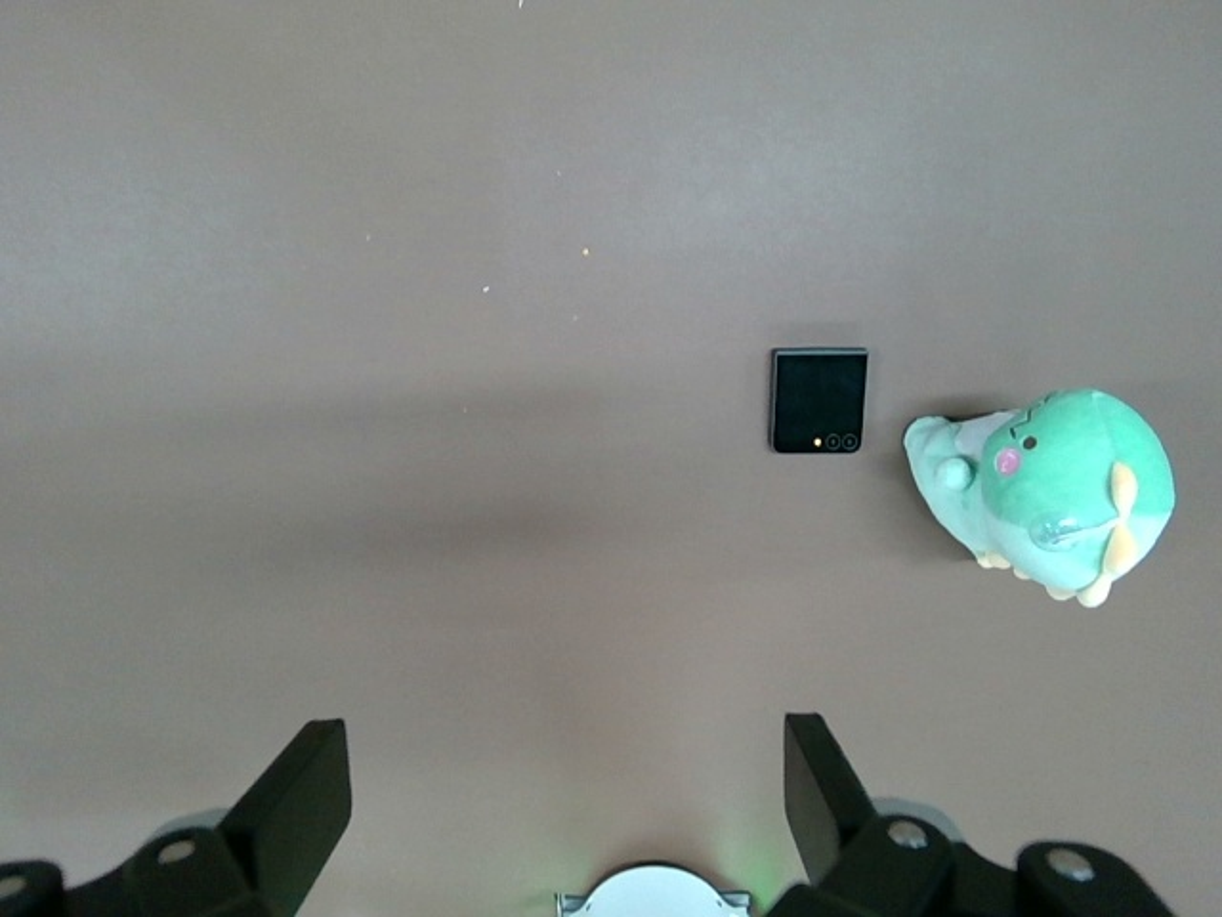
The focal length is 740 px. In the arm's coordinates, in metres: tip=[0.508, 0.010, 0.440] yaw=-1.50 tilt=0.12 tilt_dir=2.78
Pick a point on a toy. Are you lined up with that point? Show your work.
Toy: pixel (1054, 491)
Spot straight below the gripper: (624, 410)
Gap right in the picture ≈ 0.259 m
Gap up in the picture ≈ -0.023 m
Picture right, in the arm's axes = (cos(yaw), sin(yaw)) = (cos(-1.50), sin(-1.50)) = (0.071, -0.997)
Picture up, in the arm's axes = (-sin(yaw), cos(yaw)) = (0.997, 0.071)
Move = gap right × picture right + gap up × picture up = 0.259 × (0.071, -0.997) + (-0.023) × (0.997, 0.071) = (-0.005, -0.260) m
Target = tip + move = (0.508, 0.010) + (-0.005, -0.260) = (0.503, -0.250) m
Length of the move = √((-0.005)² + (-0.260)²) = 0.260 m
Lined up (within 0.02 m)? 0.260 ≥ 0.02, so no
